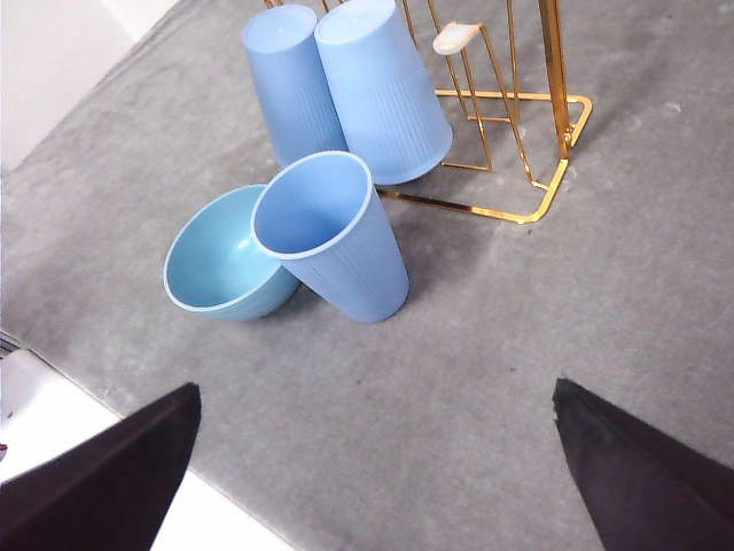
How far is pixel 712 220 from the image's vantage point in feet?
1.064

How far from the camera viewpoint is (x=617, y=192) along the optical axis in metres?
0.362

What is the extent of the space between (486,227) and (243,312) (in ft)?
0.631

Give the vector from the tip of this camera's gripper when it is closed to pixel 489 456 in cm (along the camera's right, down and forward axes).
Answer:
(6.4, 7.5, 17.6)

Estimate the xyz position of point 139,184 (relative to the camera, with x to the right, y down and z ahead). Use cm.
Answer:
(-28.3, -10.7, 62.1)

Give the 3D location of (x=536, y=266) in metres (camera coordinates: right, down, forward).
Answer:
(0.110, -0.005, 0.355)

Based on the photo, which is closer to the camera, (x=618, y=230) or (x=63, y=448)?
(x=618, y=230)

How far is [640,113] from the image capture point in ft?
1.285

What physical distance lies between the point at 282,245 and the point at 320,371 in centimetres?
10.0

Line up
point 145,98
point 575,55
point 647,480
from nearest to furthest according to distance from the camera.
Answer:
point 647,480, point 575,55, point 145,98

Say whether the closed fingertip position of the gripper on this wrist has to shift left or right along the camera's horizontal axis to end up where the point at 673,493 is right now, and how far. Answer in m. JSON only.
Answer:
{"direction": "right", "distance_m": 0.045}

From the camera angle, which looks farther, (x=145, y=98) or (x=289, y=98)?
(x=145, y=98)

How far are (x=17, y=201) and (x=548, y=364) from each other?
74.5 cm

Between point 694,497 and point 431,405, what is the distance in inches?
10.20

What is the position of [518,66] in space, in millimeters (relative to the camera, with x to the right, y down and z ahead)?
(130, -190, 474)

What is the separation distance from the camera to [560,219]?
14.48 inches

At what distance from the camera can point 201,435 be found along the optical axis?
385 millimetres

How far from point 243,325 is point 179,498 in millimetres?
135

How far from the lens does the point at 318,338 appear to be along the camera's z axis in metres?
0.393

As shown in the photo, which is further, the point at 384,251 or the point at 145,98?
the point at 145,98

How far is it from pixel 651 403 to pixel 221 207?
346mm

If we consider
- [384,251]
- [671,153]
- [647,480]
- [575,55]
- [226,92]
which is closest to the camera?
[647,480]

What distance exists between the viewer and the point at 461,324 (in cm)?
35.3

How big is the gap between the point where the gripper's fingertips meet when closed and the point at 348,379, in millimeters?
245

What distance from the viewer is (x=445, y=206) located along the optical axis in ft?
1.360

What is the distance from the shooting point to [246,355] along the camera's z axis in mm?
412

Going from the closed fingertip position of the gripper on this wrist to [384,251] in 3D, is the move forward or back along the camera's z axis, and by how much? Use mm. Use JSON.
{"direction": "forward", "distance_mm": 203}
